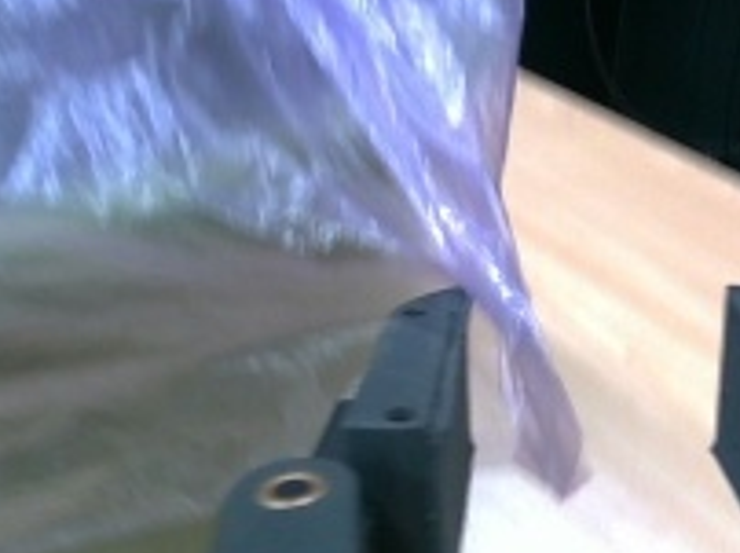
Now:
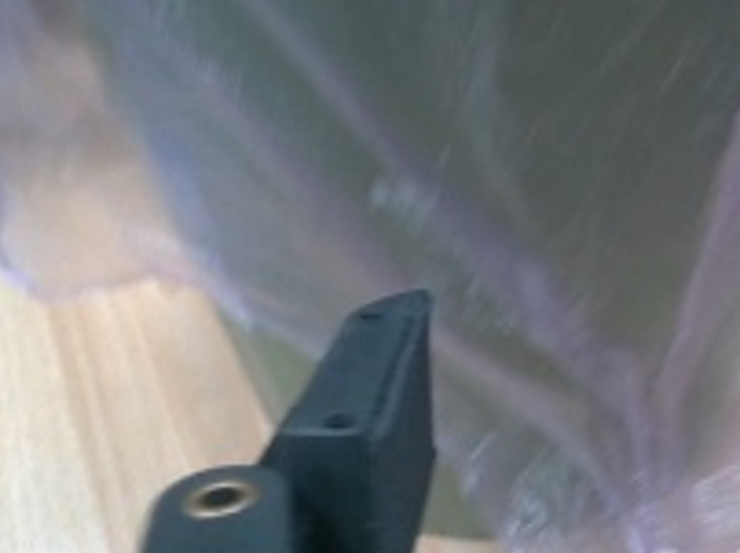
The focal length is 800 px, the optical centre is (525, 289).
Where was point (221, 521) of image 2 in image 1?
on the gripper
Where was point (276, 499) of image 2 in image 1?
on the gripper
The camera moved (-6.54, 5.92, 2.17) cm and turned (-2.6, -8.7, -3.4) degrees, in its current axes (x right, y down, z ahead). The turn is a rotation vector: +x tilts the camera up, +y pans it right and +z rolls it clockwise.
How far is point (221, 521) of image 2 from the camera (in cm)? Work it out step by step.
Match in image 1: it moves with the camera, so can't triangulate
Depth by eye ~ 6.3 cm
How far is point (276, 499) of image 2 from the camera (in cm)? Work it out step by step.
Match in image 1: it moves with the camera, so can't triangulate
Depth by eye ~ 6.5 cm
